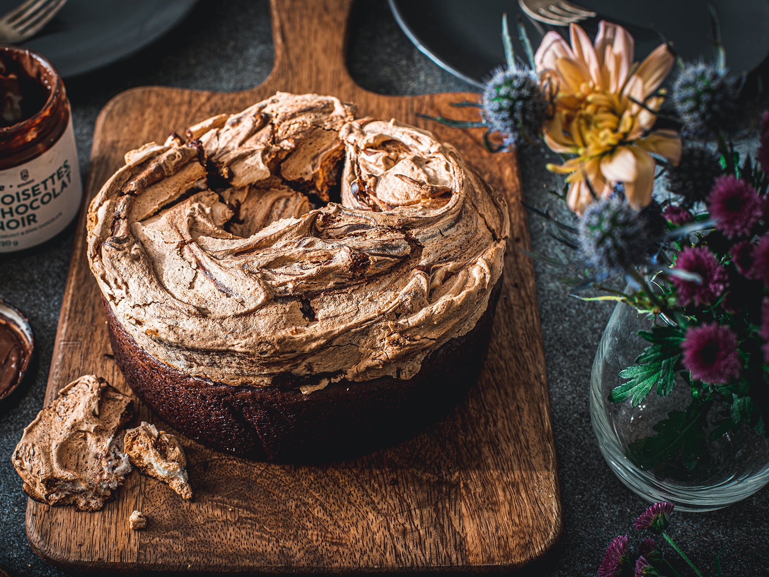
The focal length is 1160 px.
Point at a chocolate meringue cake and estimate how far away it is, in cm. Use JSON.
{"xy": [297, 277], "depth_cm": 50.3}
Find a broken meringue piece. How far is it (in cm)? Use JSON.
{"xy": [75, 445], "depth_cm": 54.0}
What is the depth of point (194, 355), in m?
0.501
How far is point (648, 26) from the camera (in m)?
0.719
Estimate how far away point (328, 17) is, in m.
0.725
